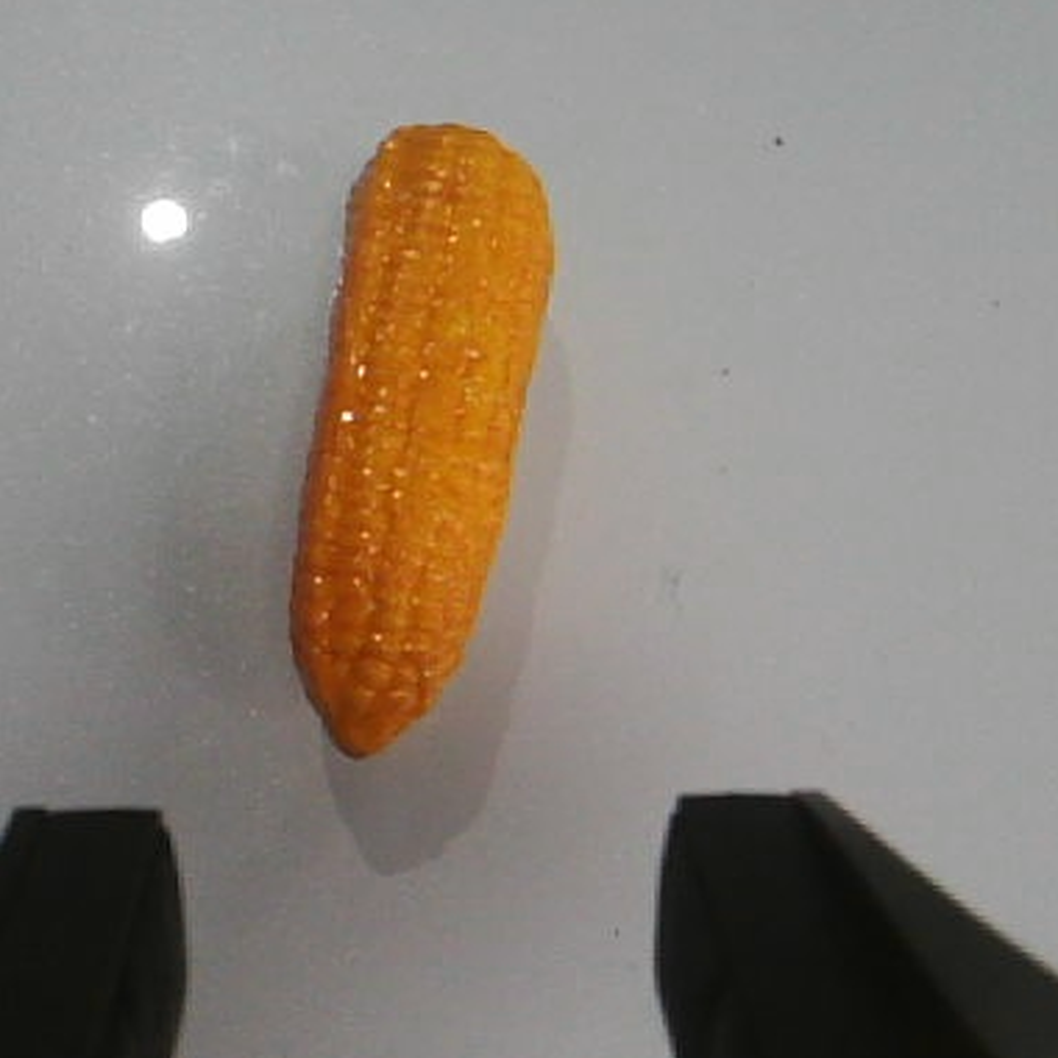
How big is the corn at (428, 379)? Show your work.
True size ≈ 13.2 cm
Opposite edges: (371, 752), (467, 130)
Apparent size = √((467 − 371)² + (752 − 130)²) = 629 px
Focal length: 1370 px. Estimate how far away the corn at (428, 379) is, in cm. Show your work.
Depth = focal length × true size ÷ apparent size = 1370 × 13.2 ÷ 629 = 28.8 cm
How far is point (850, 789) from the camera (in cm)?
28.7
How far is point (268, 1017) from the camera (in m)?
0.271
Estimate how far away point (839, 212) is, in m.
0.332
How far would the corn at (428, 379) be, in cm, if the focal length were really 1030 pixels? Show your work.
Depth = focal length × true size ÷ apparent size = 1030 × 13.2 ÷ 629 = 21.6 cm
